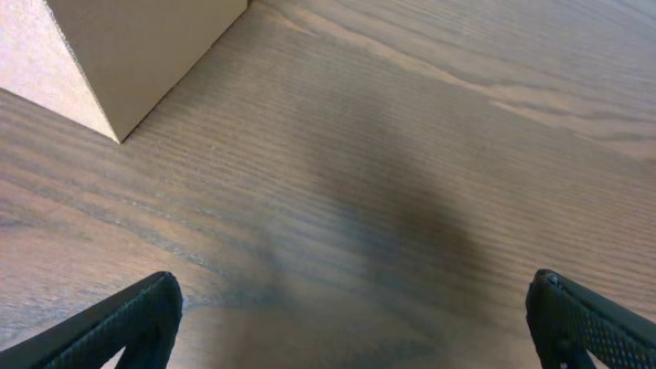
end effector tip to the box located at [108, 32] distance:
0.139 metres
